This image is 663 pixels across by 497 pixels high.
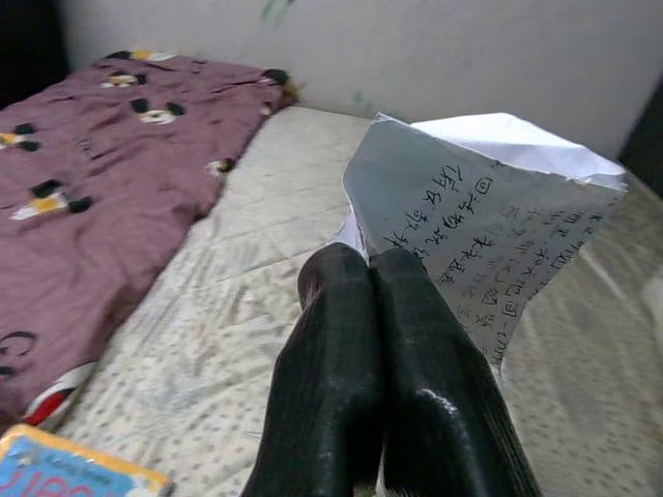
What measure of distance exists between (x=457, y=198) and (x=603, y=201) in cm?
3.9

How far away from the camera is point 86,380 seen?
482mm

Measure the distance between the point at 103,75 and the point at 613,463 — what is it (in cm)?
138.6

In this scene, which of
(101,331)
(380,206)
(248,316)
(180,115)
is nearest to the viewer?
(380,206)

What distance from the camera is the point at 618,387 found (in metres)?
0.574

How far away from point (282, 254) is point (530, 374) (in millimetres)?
413

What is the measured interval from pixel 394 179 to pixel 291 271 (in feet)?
1.892

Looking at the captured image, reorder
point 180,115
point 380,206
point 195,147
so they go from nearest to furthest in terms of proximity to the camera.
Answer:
point 380,206 < point 195,147 < point 180,115

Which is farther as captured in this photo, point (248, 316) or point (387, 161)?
point (248, 316)

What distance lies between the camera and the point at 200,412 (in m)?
0.469

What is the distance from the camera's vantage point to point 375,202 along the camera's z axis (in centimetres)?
11.3

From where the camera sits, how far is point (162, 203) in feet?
2.437

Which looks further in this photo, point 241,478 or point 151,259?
point 151,259

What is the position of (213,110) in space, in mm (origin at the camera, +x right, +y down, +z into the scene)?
(-307, -353, 1110)

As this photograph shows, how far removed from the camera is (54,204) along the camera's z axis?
71.5cm

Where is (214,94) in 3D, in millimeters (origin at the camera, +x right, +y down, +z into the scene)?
(-322, -416, 1173)

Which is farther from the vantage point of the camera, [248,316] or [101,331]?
[248,316]

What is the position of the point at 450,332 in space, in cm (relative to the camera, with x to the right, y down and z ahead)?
(1.9, 1.4, 6.7)

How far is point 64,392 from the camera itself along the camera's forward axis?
0.446 metres

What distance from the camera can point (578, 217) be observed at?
11.5 cm

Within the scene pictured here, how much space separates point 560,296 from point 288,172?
59.5 cm

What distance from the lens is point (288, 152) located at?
40.38 inches

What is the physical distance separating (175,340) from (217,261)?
0.542ft
